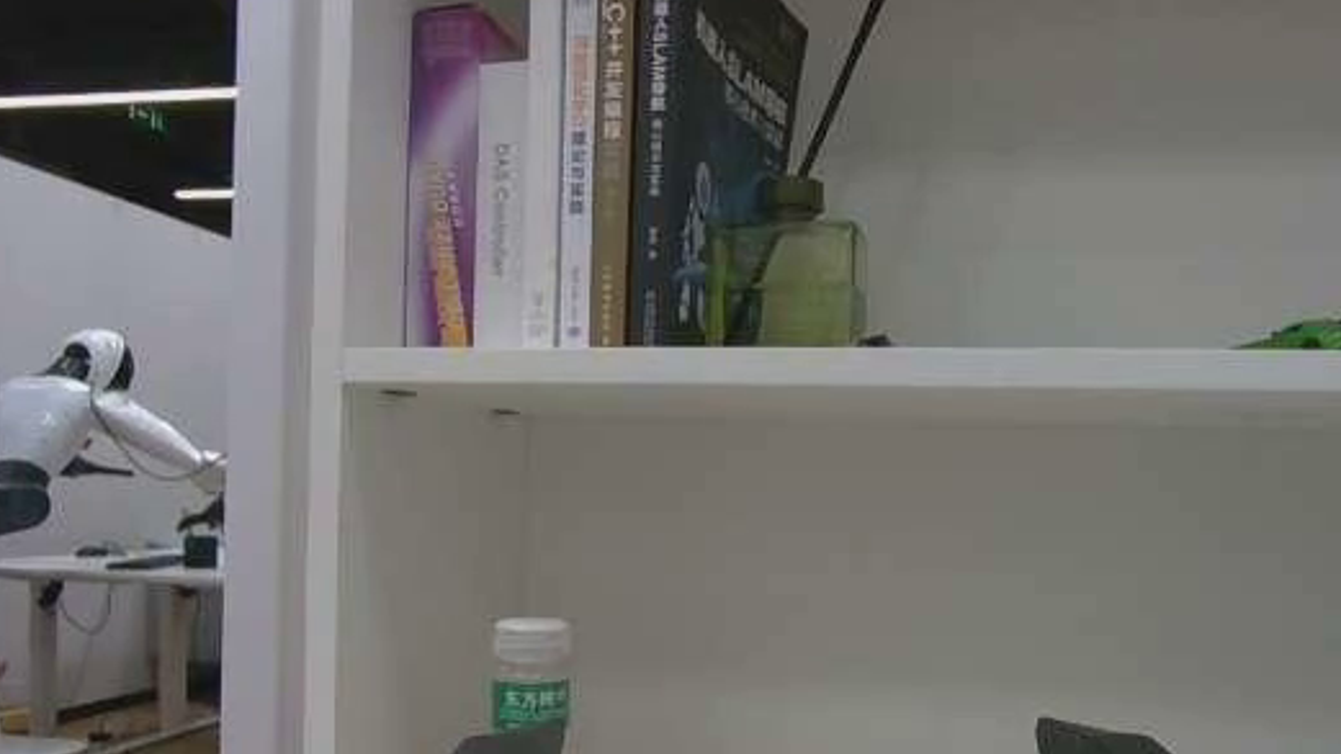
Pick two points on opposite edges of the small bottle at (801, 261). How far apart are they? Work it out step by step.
Real span ≈ 9.0 cm
Edges: (709, 261), (863, 261)
Apparent span = 863 − 709 = 154 px
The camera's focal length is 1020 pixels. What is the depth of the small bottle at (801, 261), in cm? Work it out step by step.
Depth = focal length × real span / apparent span = 1020 × 9.0 / 154 = 59.6 cm
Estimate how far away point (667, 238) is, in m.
0.543
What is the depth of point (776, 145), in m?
0.694
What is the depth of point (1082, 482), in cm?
67.8
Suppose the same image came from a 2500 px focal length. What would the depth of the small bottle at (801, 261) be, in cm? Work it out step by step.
Depth = focal length × real span / apparent span = 2500 × 9.0 / 154 = 146.1 cm
